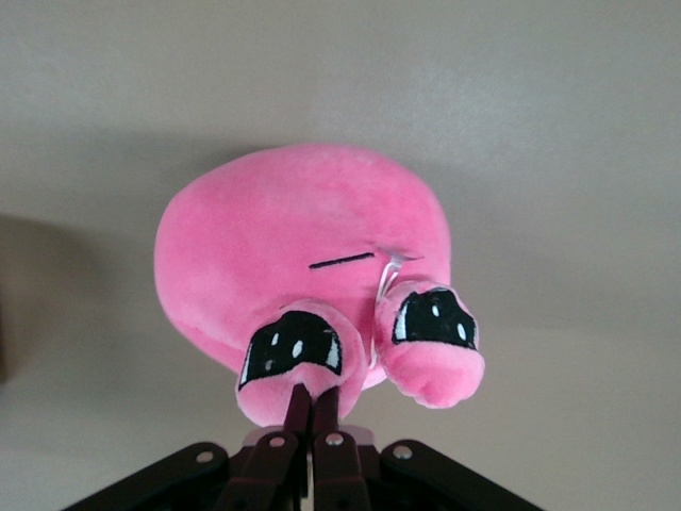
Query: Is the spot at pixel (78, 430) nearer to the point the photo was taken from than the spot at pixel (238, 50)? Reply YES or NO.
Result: NO
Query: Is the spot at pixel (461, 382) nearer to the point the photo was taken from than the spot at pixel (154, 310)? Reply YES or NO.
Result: YES
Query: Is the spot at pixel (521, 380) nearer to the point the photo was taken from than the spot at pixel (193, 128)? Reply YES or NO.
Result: NO
